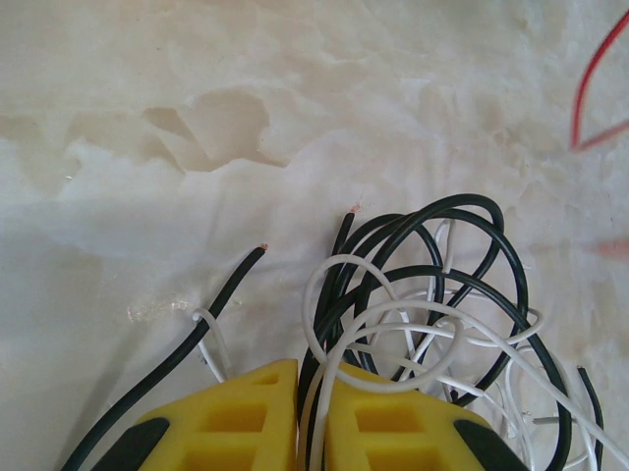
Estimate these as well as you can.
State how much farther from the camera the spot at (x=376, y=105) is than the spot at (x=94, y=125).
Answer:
Approx. 2.2 inches
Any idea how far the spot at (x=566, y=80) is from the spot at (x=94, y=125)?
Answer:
Approx. 11.2 inches
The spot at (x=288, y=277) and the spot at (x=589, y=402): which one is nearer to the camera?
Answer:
The spot at (x=288, y=277)
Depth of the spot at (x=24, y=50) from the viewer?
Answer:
Approx. 3.8 inches
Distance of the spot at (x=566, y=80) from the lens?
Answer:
Approx. 10.0 inches
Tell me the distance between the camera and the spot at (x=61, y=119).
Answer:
Approx. 3.9 inches
